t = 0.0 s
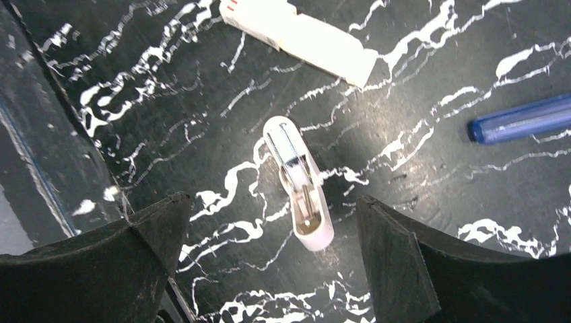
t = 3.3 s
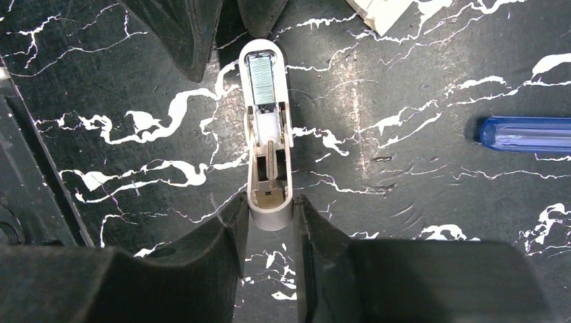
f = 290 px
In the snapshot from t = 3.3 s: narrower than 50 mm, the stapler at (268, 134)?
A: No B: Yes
B: Yes
